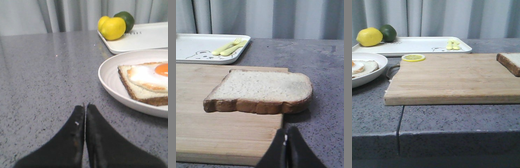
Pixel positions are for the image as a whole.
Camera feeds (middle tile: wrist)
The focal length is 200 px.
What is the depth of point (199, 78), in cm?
35.2
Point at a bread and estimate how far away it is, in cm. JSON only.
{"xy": [262, 90], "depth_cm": 28.0}
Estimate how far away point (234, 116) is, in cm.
25.3
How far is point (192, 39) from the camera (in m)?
0.66
